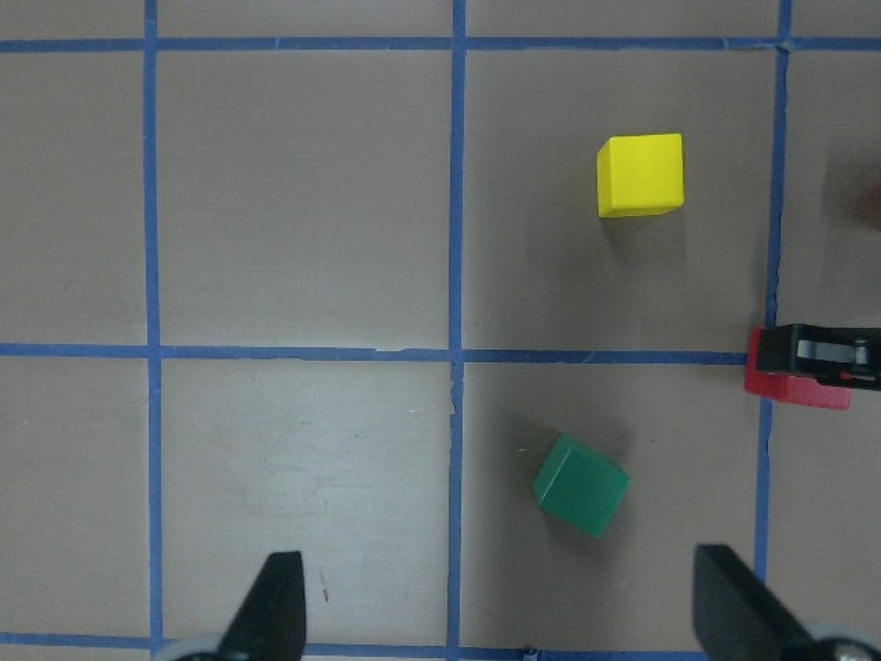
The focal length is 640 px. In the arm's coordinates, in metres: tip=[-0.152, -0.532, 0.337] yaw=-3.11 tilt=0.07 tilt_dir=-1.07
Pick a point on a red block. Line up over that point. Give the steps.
Red block: pixel (788, 389)
Going straight down, the gripper lands at: (474, 388)
Error right in the picture ≈ 0.214 m
Error up in the picture ≈ 0.005 m
Picture right, in the arm's axes = (cos(yaw), sin(yaw)) = (cos(-3.11), sin(-3.11)) = (-1.000, -0.032)
Picture up, in the arm's axes = (-sin(yaw), cos(yaw)) = (0.032, -1.000)
Move = error right × picture right + error up × picture up = 0.214 × (-1.000, -0.032) + 0.005 × (0.032, -1.000) = (-0.214, -0.012) m
Target = tip + move = (-0.152, -0.532) + (-0.214, -0.012) = (-0.366, -0.544) m
Length of the move = √((-0.214)² + (-0.012)²) = 0.214 m
Lined up already (within 0.02 m)? 0.214 ≥ 0.02, so no
